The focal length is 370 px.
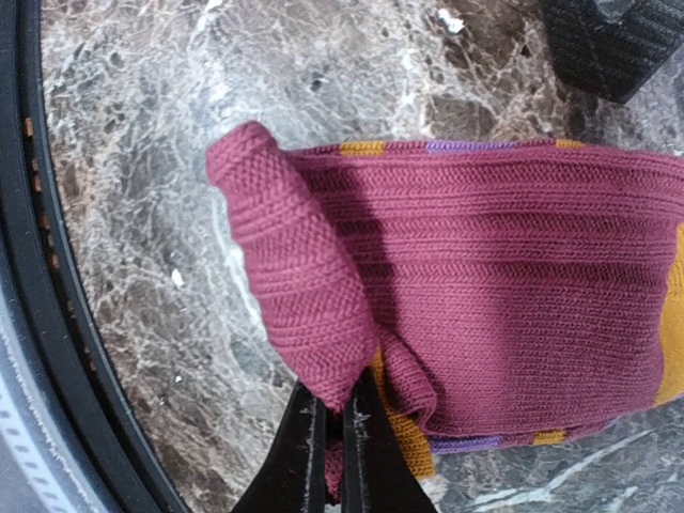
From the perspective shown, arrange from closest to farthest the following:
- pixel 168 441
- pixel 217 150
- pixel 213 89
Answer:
pixel 217 150
pixel 213 89
pixel 168 441

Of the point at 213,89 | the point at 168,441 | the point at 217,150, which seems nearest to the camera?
the point at 217,150

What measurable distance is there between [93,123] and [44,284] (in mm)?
66

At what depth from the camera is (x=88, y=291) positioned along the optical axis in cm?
10.9

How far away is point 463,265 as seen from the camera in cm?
7.7

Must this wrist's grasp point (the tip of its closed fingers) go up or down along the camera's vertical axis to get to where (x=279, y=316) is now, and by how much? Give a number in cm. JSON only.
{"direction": "up", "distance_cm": 1.9}

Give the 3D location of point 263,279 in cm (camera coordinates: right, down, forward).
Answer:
(-1.3, 0.4, 6.7)

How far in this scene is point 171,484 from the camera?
0.387 ft

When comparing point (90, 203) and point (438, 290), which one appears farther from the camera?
point (90, 203)

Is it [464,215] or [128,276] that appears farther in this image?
[128,276]

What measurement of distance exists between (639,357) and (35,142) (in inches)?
8.18

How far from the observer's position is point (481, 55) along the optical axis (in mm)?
80

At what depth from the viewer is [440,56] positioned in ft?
0.267

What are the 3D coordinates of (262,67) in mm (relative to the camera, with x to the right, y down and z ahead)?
(-19, -51, 89)

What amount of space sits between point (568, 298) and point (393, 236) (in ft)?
0.145

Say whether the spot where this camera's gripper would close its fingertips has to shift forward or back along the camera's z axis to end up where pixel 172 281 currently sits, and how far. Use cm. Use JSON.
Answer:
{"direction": "forward", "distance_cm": 2.2}

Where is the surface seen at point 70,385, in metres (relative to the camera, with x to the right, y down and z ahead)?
(-0.108, 0.053, 0.118)

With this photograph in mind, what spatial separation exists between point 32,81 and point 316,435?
160mm

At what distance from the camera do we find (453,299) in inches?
3.11

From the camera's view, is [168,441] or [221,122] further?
[168,441]

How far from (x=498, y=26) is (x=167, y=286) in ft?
0.394

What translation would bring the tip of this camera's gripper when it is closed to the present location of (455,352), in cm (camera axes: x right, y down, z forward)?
(2.8, -0.8, 0.1)

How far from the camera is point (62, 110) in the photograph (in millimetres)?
100

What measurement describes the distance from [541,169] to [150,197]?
10.4 cm

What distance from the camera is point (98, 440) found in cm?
12.1

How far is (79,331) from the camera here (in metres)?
0.115

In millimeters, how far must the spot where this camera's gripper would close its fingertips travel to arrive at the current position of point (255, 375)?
32
